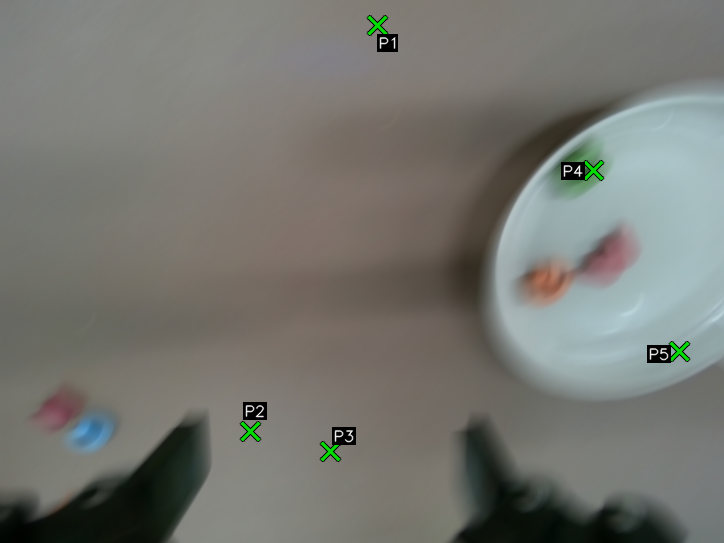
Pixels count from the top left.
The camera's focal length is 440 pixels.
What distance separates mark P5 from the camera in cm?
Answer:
30.7
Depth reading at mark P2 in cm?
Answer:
34.3
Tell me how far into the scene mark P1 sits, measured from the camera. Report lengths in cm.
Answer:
22.8
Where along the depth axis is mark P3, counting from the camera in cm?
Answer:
35.5
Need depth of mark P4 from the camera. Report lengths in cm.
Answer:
25.2
